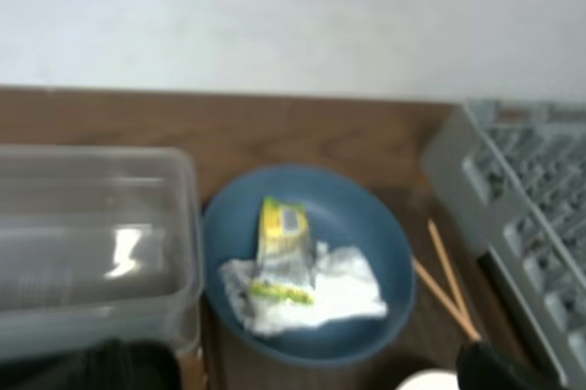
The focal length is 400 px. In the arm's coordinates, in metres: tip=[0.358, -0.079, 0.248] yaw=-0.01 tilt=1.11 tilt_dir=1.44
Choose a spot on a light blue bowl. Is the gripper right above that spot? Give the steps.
Light blue bowl: at (352, 220)
Spot straight below the gripper: below the picture
Error right in the picture ≈ 0.121 m
Error up in the picture ≈ 0.224 m
Picture right, in the arm's axes = (cos(yaw), sin(yaw)) = (cos(-0.01), sin(-0.01)) = (1.000, -0.010)
Picture up, in the arm's axes = (-sin(yaw), cos(yaw)) = (0.010, 1.000)
Move = error right × picture right + error up × picture up = 0.121 × (1.000, -0.010) + 0.224 × (0.010, 1.000) = (0.123, 0.223) m
Target = tip + move = (0.358, -0.079) + (0.123, 0.223) = (0.481, 0.144) m
Distance to move = √(0.123² + 0.223²) = 0.255 m
Lined up (within 0.02 m)? 0.255 ≥ 0.02, so no
